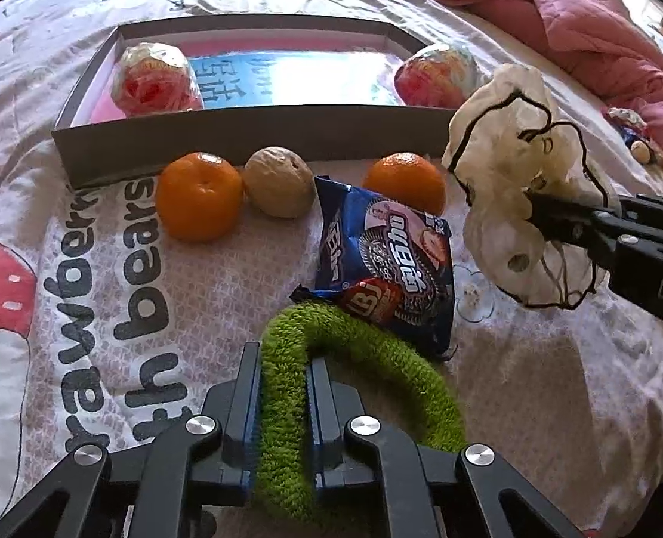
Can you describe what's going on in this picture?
A black gripper is at a fuzzy green curved object on a patterned bedsheet, while another black arm on the right is at a pale, sheer piece of fabric with a dark wavy edge. Nearby are two orange citrus fruits, a walnut and a blue snack packet. Behind them is a shallow grey box with two round, shiny wrapped items at its ends.
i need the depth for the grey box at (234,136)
0.179 m
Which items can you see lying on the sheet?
Two orange citrus fruits, a walnut, a blue snack packet, a fuzzy green curved object and a shallow grey box
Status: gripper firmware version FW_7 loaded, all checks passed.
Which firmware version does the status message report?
FW_7
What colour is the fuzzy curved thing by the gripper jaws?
Green
